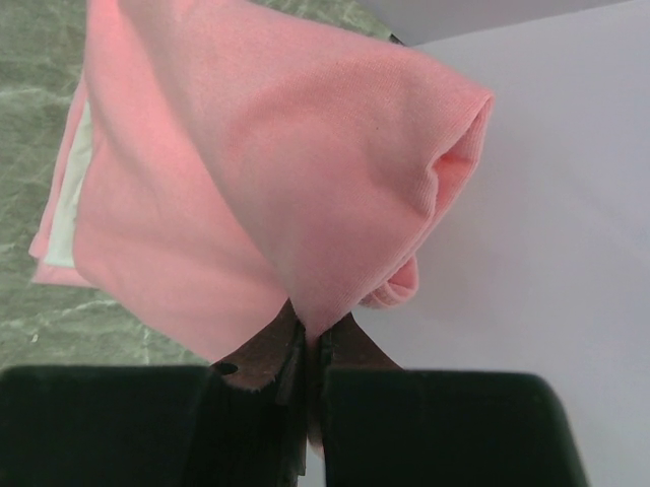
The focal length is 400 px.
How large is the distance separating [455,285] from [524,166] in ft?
0.408

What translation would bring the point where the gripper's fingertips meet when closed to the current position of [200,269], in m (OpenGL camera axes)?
(-0.053, 0.006, -0.027)

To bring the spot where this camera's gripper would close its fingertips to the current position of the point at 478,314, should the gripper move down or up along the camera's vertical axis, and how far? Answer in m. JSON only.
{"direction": "down", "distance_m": 0.047}

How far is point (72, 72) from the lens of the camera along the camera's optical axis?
0.315 metres

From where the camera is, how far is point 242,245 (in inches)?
6.17

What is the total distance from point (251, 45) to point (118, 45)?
0.348 ft

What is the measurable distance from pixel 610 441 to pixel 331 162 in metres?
0.288

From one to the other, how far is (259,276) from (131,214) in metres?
0.082

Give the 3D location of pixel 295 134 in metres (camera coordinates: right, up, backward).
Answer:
(-0.012, 0.033, -0.122)

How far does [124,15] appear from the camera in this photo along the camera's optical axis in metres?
0.194

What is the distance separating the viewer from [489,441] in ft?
0.098

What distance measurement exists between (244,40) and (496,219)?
297 millimetres

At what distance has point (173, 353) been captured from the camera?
0.420 m

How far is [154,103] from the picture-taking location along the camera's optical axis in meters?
0.181

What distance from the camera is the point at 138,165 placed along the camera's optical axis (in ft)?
0.597

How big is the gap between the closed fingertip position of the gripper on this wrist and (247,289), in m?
0.034

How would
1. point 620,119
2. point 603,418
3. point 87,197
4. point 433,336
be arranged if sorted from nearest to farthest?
point 87,197
point 603,418
point 620,119
point 433,336

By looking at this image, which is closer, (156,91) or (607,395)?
(156,91)

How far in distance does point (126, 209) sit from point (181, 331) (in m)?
0.066

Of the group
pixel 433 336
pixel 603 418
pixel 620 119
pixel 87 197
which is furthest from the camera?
pixel 433 336

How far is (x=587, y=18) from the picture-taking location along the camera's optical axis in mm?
341

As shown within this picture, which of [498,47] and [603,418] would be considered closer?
[603,418]

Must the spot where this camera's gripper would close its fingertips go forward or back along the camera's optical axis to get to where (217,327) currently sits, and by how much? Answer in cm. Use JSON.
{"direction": "forward", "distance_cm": 3.3}

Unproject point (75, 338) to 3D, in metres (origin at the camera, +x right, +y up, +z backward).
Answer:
(-0.235, -0.089, -0.361)

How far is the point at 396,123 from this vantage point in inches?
4.21

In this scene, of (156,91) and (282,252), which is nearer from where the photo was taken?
(282,252)

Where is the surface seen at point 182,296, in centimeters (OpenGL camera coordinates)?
(-7.1, -2.6, -18.9)
